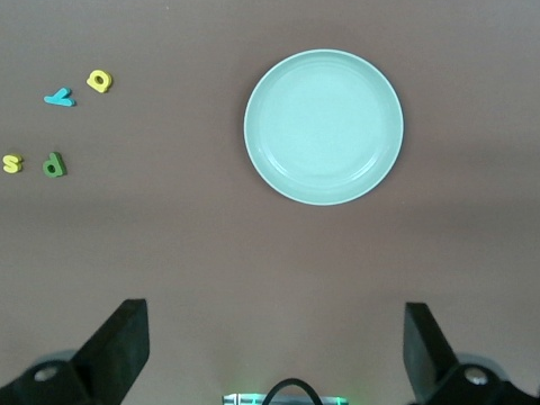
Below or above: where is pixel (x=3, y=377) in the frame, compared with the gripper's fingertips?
below
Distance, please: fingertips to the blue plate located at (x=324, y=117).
around 41.1 centimeters
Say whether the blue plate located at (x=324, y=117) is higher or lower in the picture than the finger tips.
higher
